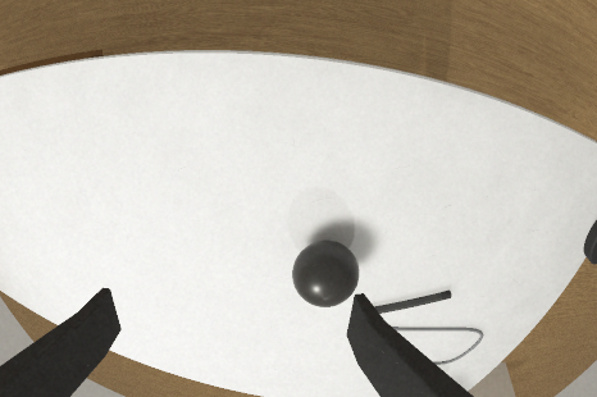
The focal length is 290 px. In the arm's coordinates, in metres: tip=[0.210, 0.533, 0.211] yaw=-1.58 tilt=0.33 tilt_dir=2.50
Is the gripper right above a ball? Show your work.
Ball: pixel (326, 273)
Where the gripper would land: (287, 147)
Error right in the picture: about 0.047 m
Error up in the picture: about -0.090 m
Picture right, in the arm's axes = (cos(yaw), sin(yaw)) = (cos(-1.58), sin(-1.58)) = (-0.009, -1.000)
Picture up, in the arm's axes = (-sin(yaw), cos(yaw)) = (1.000, -0.009)
Move = error right * picture right + error up * picture up = 0.047 * (-0.009, -1.000) + (-0.090) * (1.000, -0.009) = (-0.090, -0.046) m
New position = tip + move = (0.210, 0.533) + (-0.090, -0.046) = (0.120, 0.487) m
Length of the move = sqrt((-0.090)^2 + (-0.046)^2) = 0.101 m
Lined up (within 0.02 m)? 0.101 >= 0.02, so no
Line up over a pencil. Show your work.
Pencil: pixel (413, 302)
Where the gripper would land: (287, 147)
Error right in the picture: about 0.171 m
Error up in the picture: about -0.174 m
Picture right, in the arm's axes = (cos(yaw), sin(yaw)) = (cos(-1.58), sin(-1.58)) = (-0.009, -1.000)
Picture up, in the arm's axes = (-sin(yaw), cos(yaw)) = (1.000, -0.009)
Move = error right * picture right + error up * picture up = 0.171 * (-0.009, -1.000) + (-0.174) * (1.000, -0.009) = (-0.176, -0.169) m
New position = tip + move = (0.210, 0.533) + (-0.176, -0.169) = (0.034, 0.364) m
Length of the move = sqrt((-0.176)^2 + (-0.169)^2) = 0.244 m
Already lined up (within 0.02 m)? 0.244 >= 0.02, so no
